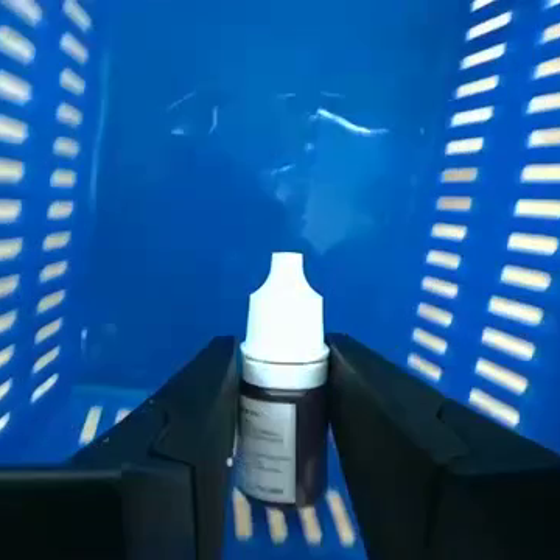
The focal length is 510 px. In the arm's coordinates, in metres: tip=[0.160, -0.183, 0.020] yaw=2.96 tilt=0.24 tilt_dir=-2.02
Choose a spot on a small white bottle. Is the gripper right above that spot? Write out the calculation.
Small white bottle: pixel (285, 350)
Spot straight below the gripper: (290, 366)
Error right in the image ≈ -0.003 m
Error up in the image ≈ 0.008 m
Image right, in the arm's axes = (cos(yaw), sin(yaw)) = (cos(2.96), sin(2.96)) = (-0.984, 0.181)
Image up, in the arm's axes = (-sin(yaw), cos(yaw)) = (-0.181, -0.984)
Move = error right × image right + error up × image up = -0.003 × (-0.984, 0.181) + 0.008 × (-0.181, -0.984) = (0.002, -0.008) m
Target = tip + move = (0.160, -0.183) + (0.002, -0.008) = (0.162, -0.191) m
Length of the move = √(0.002² + (-0.008)²) = 0.008 m
Lined up (within 0.02 m)? 0.008 < 0.02, so yes
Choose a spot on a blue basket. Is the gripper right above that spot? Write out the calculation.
Blue basket: pixel (123, 114)
Spot straight below the gripper: (290, 366)
Error right in the image ≈ -0.039 m
Error up in the image ≈ 0.058 m
Image right, in the arm's axes = (cos(yaw), sin(yaw)) = (cos(2.96), sin(2.96)) = (-0.984, 0.181)
Image up, in the arm's axes = (-sin(yaw), cos(yaw)) = (-0.181, -0.984)
Move = error right × image right + error up × image up = -0.039 × (-0.984, 0.181) + 0.058 × (-0.181, -0.984) = (0.028, -0.064) m
Target = tip + move = (0.160, -0.183) + (0.028, -0.064) = (0.188, -0.247) m
Length of the move = √(0.028² + (-0.064)²) = 0.070 m
Lined up (within 0.02 m)? 0.070 ≥ 0.02, so no
